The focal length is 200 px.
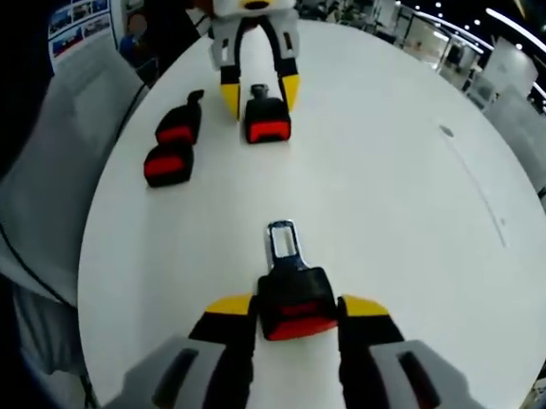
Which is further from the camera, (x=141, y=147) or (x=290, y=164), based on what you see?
(x=141, y=147)

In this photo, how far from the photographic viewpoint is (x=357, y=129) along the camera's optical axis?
24.1 cm

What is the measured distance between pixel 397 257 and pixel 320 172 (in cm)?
11.3

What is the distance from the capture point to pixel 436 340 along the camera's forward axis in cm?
10.4

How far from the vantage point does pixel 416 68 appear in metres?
0.54

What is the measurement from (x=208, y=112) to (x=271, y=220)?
0.634 feet

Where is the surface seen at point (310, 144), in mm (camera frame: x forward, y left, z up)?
(220, -42, 69)

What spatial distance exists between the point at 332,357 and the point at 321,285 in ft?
0.21

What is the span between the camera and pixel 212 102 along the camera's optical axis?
27.3 cm

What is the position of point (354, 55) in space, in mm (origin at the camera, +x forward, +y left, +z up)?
(473, -249, 483)

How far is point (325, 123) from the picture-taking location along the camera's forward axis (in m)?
0.24

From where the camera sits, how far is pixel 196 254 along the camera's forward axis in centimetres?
15.3

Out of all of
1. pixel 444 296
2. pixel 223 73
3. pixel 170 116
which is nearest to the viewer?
pixel 444 296

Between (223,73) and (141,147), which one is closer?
(223,73)

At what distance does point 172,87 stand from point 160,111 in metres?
0.10

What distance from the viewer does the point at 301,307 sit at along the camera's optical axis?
10.3 centimetres

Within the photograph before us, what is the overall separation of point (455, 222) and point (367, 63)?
1.725ft

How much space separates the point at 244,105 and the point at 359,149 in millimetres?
170

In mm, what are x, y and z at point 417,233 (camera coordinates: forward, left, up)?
(161, -143, -29)

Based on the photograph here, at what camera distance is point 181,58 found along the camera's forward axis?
0.45 metres

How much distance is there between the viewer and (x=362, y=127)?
9.60 inches

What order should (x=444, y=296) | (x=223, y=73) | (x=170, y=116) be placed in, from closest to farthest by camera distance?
(x=444, y=296)
(x=223, y=73)
(x=170, y=116)
